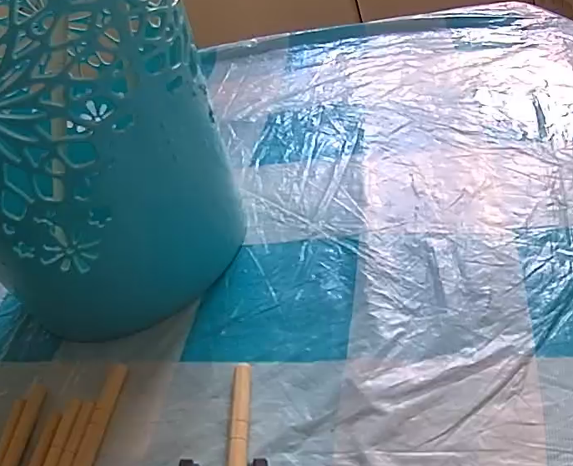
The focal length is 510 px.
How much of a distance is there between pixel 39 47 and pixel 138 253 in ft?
0.241

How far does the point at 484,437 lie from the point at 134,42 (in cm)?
13.8

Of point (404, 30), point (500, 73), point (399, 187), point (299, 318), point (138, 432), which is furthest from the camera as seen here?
point (404, 30)

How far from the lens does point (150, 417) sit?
0.476 ft

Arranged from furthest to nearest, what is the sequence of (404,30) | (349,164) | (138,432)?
(404,30), (349,164), (138,432)

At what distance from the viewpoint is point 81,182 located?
0.448ft

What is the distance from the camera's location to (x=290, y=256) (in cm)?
18.7

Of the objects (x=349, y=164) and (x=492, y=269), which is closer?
(x=492, y=269)

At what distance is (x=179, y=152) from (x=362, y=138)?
108mm

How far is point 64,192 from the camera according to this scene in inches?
5.34

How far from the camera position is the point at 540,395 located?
0.119m

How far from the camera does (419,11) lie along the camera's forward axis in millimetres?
969

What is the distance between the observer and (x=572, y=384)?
0.119 m

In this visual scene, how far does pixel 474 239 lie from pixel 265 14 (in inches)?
39.18

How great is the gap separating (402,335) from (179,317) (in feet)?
0.255

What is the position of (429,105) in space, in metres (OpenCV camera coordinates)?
(0.072, -0.067, 0.249)

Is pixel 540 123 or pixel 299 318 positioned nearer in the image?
pixel 299 318

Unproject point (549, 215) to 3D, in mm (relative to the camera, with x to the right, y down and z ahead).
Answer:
(96, -11, 171)

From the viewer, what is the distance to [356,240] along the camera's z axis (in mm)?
185

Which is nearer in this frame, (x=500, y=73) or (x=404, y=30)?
(x=500, y=73)

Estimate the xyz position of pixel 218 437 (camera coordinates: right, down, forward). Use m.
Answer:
(-0.019, 0.057, 0.134)

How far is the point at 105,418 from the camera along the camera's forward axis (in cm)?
14.6

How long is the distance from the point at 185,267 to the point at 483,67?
20.6 cm
